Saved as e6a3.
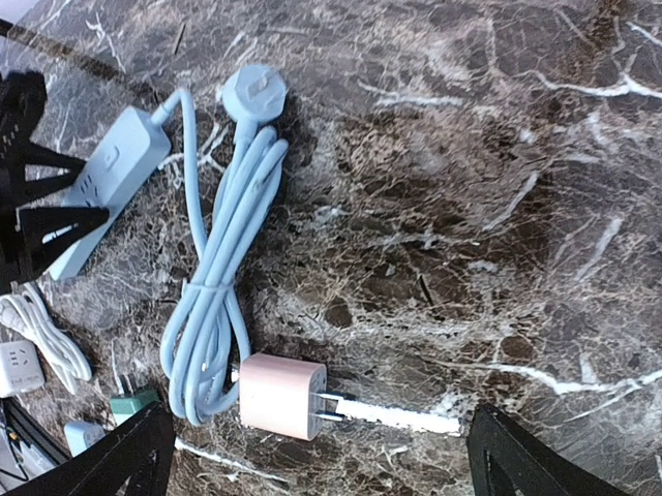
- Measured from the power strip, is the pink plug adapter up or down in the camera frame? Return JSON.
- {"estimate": "down"}
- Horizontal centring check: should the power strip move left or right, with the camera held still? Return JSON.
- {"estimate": "right"}
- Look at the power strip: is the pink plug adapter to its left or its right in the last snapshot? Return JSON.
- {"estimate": "right"}
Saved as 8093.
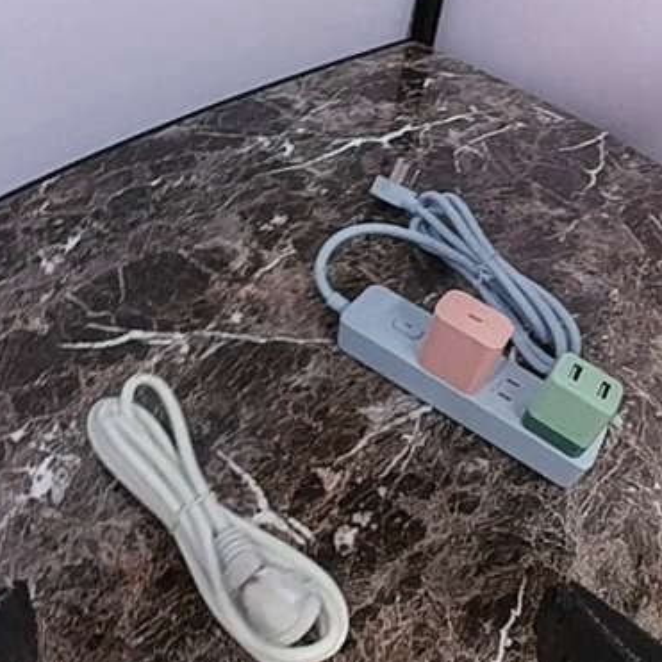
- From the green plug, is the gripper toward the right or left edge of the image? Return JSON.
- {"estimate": "left"}
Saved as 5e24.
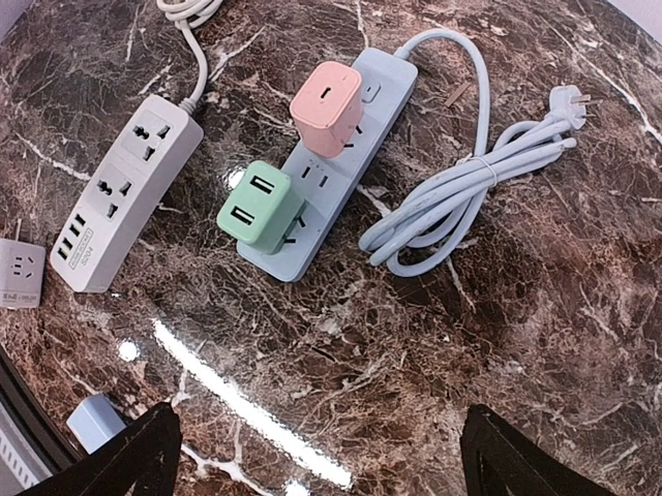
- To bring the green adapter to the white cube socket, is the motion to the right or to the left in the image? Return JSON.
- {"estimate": "left"}
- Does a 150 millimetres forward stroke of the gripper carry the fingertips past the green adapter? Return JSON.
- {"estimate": true}
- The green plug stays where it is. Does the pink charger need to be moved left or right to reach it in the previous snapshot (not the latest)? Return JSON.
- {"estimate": "right"}
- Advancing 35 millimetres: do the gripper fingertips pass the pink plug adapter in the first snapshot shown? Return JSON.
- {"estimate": false}
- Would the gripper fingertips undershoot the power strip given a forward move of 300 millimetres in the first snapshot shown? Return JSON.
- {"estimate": false}
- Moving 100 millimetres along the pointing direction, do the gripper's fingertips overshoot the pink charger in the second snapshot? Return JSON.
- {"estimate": false}
